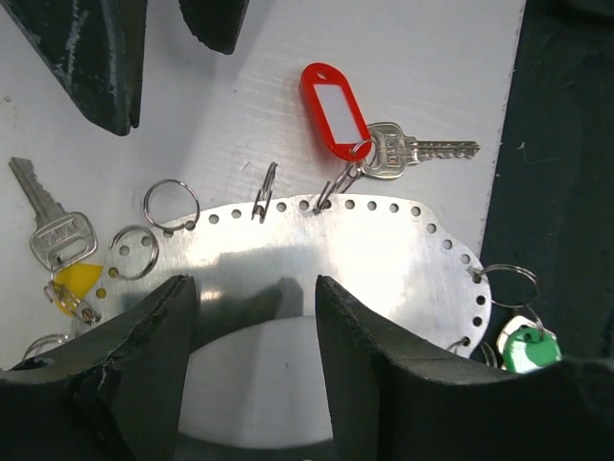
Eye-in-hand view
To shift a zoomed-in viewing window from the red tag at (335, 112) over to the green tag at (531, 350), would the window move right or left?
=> right
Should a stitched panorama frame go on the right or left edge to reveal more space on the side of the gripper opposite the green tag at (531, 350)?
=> left
